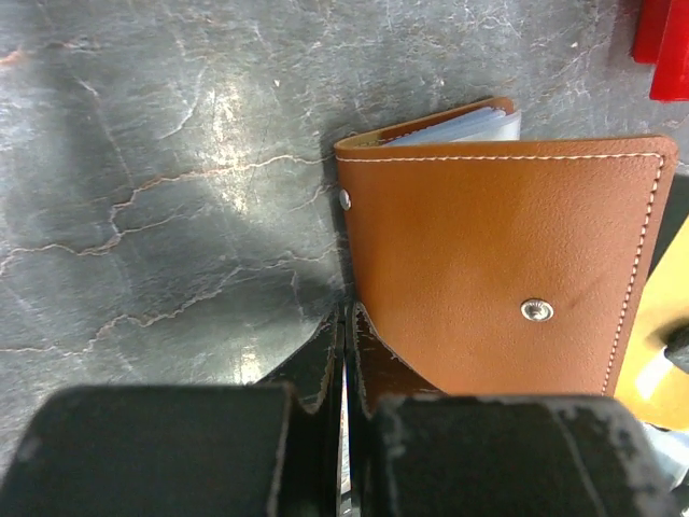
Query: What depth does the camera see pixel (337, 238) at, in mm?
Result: It's about 140 mm away.
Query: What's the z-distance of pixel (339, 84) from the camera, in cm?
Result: 12.0 cm or so.
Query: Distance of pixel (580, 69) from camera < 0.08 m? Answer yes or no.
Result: no
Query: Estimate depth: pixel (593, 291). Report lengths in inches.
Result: The camera is 4.3 in from pixel (593, 291).
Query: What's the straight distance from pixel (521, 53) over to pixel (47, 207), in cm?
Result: Around 15.6 cm.
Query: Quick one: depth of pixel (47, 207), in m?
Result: Roughly 0.093 m from the viewpoint.
